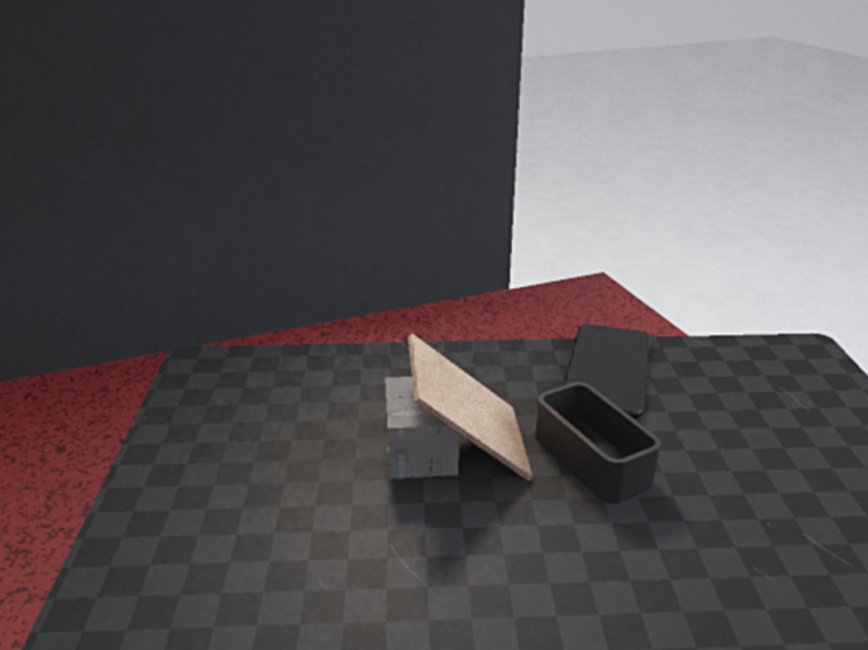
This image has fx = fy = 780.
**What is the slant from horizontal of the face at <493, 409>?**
Approximately 42 deg.

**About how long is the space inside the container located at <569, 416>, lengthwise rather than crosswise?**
Approximately 0.09m.

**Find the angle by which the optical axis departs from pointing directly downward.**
Approximately 61 deg.

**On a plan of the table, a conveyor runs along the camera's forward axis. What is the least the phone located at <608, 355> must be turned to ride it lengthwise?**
Approximately 16 deg.

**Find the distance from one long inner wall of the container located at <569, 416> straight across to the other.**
Approximately 0.04m.

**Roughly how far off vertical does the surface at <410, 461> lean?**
Approximately 0 deg.

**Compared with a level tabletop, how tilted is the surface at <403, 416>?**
Approximately 0 deg.

